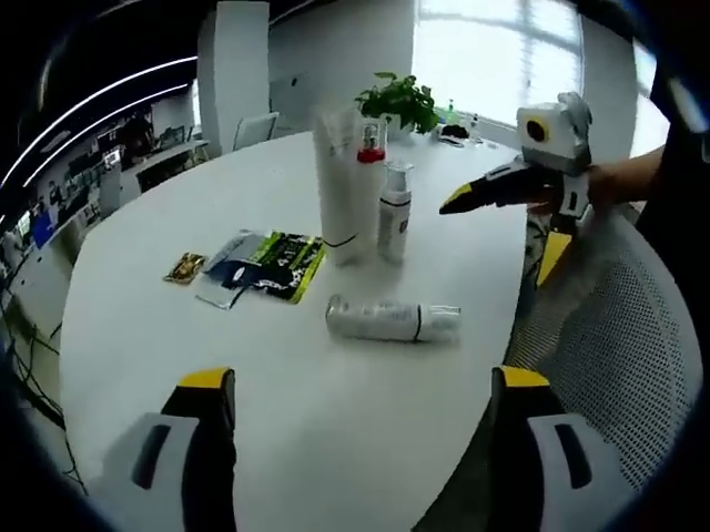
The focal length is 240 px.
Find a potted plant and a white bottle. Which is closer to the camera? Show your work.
Potted plant: at (401, 102), depth ≈ 78.3 cm
White bottle: at (395, 200), depth ≈ 23.8 cm
Comparison: 23.8 < 78.3
Closer: white bottle
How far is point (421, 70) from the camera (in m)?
1.768
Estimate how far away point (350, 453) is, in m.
0.133
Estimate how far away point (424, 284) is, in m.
0.270
